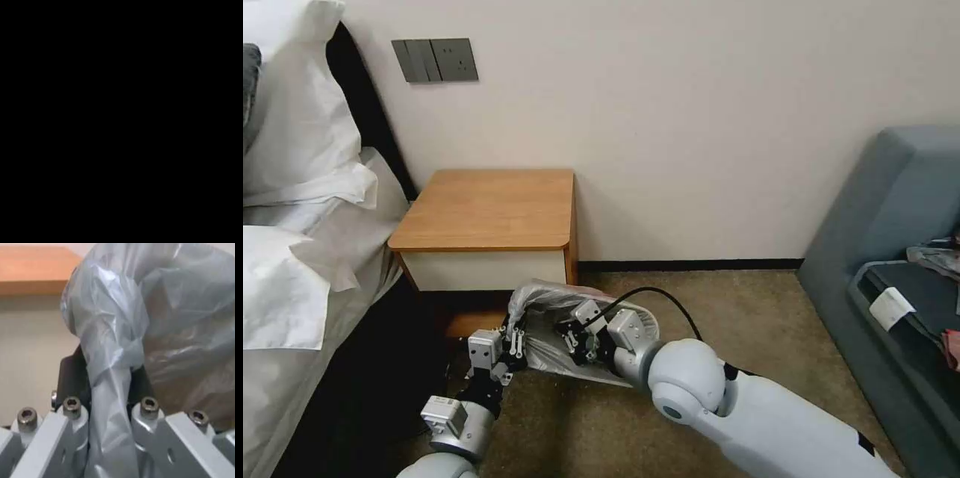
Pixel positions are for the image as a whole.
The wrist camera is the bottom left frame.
Estimate how far from the lens the garbage bag located at 179,301 is. 14.5 centimetres
The surface at 175,353 is further than the surface at 37,473 by how much? 10.2 centimetres
Give me the direct distance from the surface at 61,428 to the garbage bag located at 179,301. 9.8 centimetres
please estimate depth for the surface at 61,428 8.1 centimetres
the depth at the surface at 49,367? 29.6 centimetres
